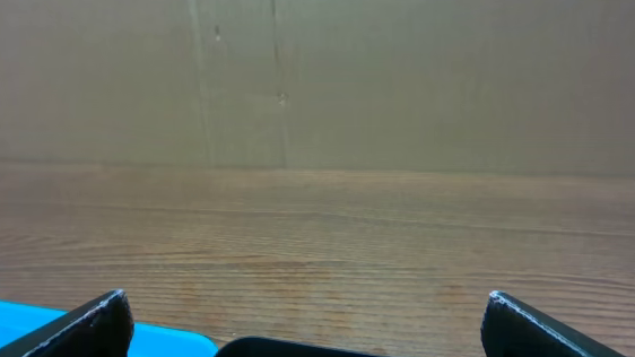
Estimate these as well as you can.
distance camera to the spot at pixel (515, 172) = 59.9 cm.
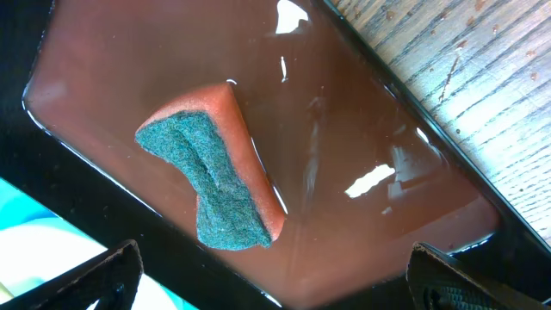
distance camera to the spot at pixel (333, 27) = 12.6 cm.
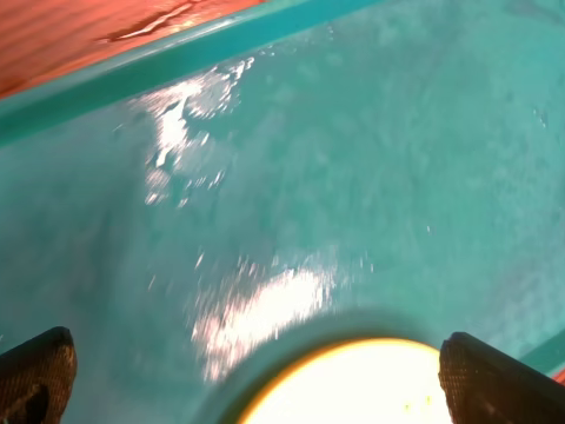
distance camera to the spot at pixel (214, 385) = 20.8 cm.
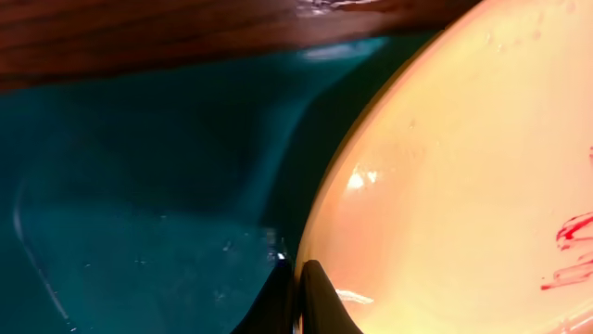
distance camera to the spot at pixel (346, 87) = 9.8 cm.
